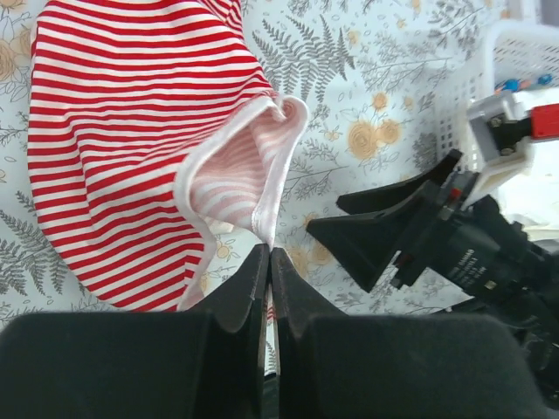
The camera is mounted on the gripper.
The distance between the lens and the point at 141,286 is 28 centimetres.
In the comparison between the point at 47,202 and the point at 514,215, the closer to the camera is the point at 47,202.
The distance between the lens and the point at 409,297 is 44 centimetres.
Taking depth into account, the point at 141,286 and the point at 514,215 are 42 centimetres apart.
